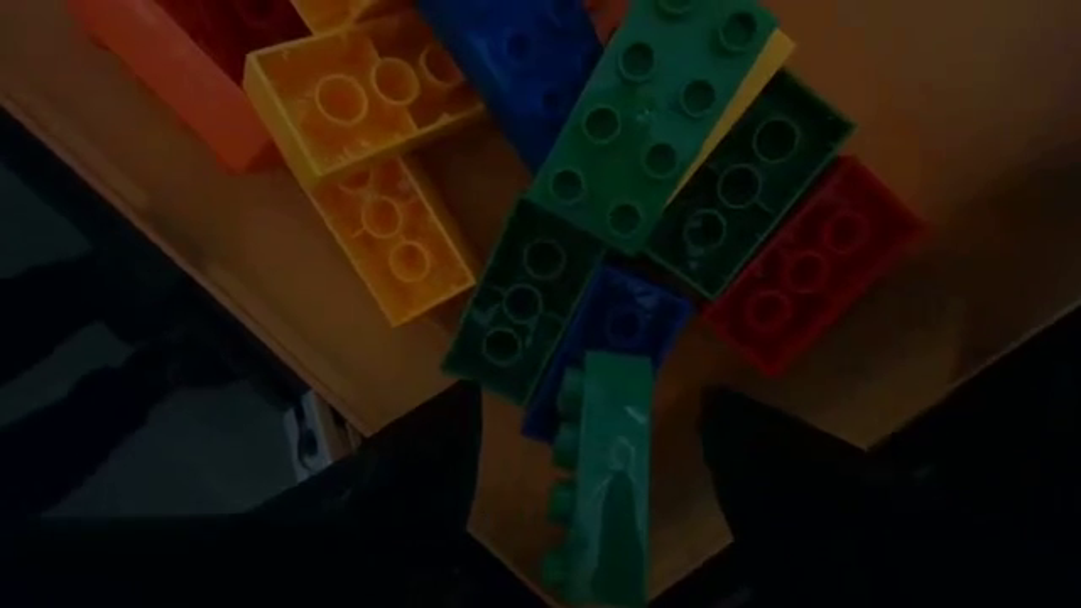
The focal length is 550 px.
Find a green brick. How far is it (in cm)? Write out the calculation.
Location: (786, 137)
Edges: (677, 272), (818, 98)
Span in the image = √((818 − 677)² + (272 − 98)²) = 224 px
Real span ≈ 6.3 cm
Depth = focal length × real span ÷ span in the image = 550 × 6.3 ÷ 224 = 15.5 cm
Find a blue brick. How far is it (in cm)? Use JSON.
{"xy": [524, 44], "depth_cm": 13.6}
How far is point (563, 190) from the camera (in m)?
0.14
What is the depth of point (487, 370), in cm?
18.6
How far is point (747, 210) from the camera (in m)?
0.17
